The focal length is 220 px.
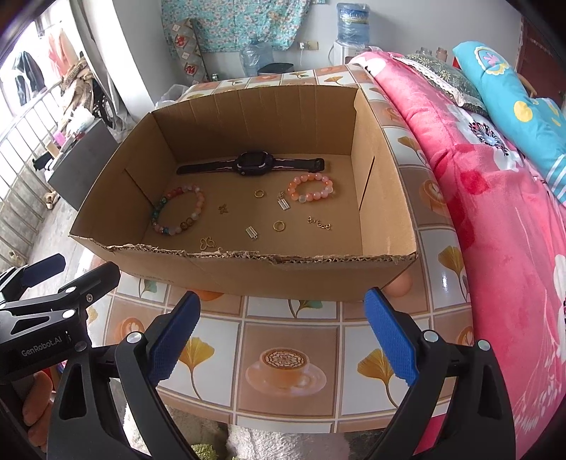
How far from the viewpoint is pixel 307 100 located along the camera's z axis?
0.779 ft

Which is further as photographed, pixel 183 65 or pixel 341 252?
pixel 183 65

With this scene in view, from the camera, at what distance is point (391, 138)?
0.298 m

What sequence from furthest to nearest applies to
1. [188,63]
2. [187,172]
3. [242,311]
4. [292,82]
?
[188,63]
[292,82]
[187,172]
[242,311]

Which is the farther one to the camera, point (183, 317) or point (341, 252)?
point (341, 252)

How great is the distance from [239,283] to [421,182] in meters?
0.265

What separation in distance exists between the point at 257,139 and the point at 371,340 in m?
0.297

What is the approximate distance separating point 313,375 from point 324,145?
293mm

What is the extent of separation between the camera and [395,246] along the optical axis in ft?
0.435

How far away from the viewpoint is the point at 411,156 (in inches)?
10.76

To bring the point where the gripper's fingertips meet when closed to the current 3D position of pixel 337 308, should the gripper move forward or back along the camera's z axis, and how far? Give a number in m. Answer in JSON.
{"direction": "forward", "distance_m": 0.074}

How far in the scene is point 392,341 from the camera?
7.4 centimetres

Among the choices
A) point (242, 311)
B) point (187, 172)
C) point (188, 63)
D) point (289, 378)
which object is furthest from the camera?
point (188, 63)

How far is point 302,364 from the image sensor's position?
179 millimetres

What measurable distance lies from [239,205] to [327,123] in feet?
0.529

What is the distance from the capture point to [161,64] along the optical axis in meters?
1.188

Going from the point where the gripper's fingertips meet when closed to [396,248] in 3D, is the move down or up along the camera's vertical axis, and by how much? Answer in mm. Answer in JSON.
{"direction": "up", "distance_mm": 27}

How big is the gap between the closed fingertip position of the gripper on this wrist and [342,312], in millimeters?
101

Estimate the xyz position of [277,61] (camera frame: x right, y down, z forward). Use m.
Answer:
(-0.024, -1.507, 1.465)

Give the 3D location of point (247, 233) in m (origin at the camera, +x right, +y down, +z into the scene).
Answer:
(-0.039, -0.001, 0.255)

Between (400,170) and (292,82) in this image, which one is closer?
(400,170)

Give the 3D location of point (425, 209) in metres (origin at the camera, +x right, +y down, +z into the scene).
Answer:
(0.182, -0.031, 0.230)

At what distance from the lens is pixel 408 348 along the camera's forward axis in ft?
0.204

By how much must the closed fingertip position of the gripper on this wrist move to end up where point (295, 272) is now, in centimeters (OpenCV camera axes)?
(0.8, -1.3, 0.2)

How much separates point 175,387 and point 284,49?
2.100m

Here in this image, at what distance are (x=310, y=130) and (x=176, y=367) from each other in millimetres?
341

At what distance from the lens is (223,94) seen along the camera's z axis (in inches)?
9.38
